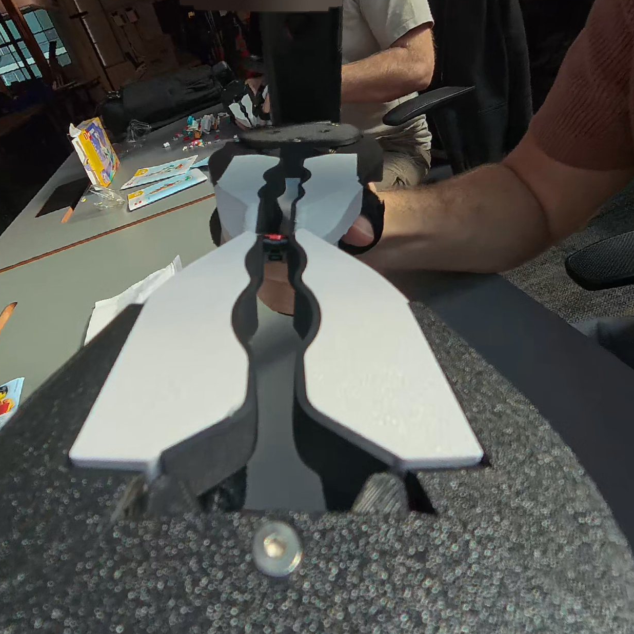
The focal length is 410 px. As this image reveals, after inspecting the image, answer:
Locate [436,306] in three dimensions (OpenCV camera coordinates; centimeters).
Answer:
(10.7, -1.3, 39.5)

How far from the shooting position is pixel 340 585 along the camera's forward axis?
5.1cm

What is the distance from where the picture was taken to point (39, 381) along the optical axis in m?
0.438

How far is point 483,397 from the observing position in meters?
0.078

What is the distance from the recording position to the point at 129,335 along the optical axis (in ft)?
0.277

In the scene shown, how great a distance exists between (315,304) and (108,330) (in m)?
0.046

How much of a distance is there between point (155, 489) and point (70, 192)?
1.222m

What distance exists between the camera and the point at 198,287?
98 millimetres

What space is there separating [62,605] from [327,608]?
0.095 feet

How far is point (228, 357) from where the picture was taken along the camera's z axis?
0.267 ft

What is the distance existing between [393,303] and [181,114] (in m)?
1.644

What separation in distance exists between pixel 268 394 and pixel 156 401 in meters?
0.288

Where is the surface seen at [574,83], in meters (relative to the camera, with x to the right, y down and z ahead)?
(0.200, -0.185, 0.323)

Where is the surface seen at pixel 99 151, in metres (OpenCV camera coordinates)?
(-0.567, -0.432, 0.976)

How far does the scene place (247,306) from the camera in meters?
0.097

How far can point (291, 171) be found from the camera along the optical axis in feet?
0.735

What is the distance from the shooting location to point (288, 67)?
22.1 centimetres

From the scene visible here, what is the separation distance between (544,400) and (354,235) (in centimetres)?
18.1
